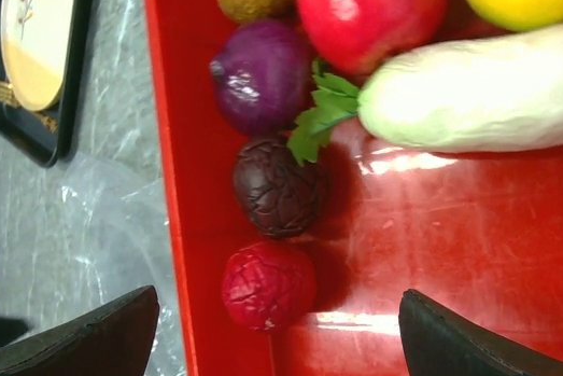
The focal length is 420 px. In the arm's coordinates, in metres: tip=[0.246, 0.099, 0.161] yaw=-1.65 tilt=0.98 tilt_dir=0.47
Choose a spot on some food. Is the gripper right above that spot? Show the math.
Food: pixel (271, 284)
Where the gripper would land: (429, 257)
Offset right in the picture ≈ -0.077 m
Offset up in the picture ≈ -0.017 m
Picture right, in the arm's axes = (cos(yaw), sin(yaw)) = (cos(-1.65), sin(-1.65)) = (-0.079, -0.997)
Picture up, in the arm's axes = (-sin(yaw), cos(yaw)) = (0.997, -0.079)
Move = offset right × picture right + offset up × picture up = -0.077 × (-0.079, -0.997) + (-0.017) × (0.997, -0.079) = (-0.011, 0.078) m
New position = tip + move = (0.246, 0.099) + (-0.011, 0.078) = (0.235, 0.177) m
Length of the move = √((-0.011)² + 0.078²) = 0.079 m
Lined up (within 0.02 m)? 0.079 ≥ 0.02, so no
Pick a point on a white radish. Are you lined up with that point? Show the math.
White radish: pixel (497, 85)
Where the gripper would land: (429, 257)
Offset right in the picture ≈ 0.048 m
Offset up in the picture ≈ 0.085 m
Picture right, in the arm's axes = (cos(yaw), sin(yaw)) = (cos(-1.65), sin(-1.65)) = (-0.079, -0.997)
Picture up, in the arm's axes = (-sin(yaw), cos(yaw)) = (0.997, -0.079)
Move = offset right × picture right + offset up × picture up = 0.048 × (-0.079, -0.997) + 0.085 × (0.997, -0.079) = (0.081, -0.055) m
New position = tip + move = (0.246, 0.099) + (0.081, -0.055) = (0.327, 0.044) m
Length of the move = √(0.081² + (-0.055)²) = 0.098 m
Lined up (within 0.02 m)? 0.098 ≥ 0.02, so no
